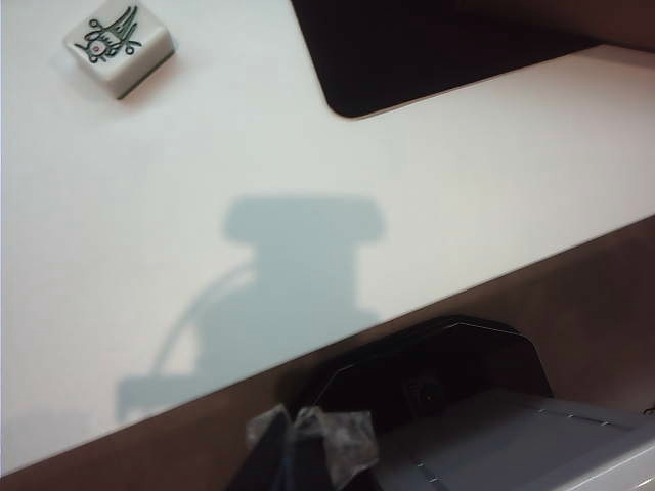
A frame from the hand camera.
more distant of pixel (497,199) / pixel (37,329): Pixel (497,199).
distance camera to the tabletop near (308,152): 10.7 in.
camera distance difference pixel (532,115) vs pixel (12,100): 2.0 in.
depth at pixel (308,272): 10.4 in.
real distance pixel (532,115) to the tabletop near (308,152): 5.8 in.
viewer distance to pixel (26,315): 9.3 in.
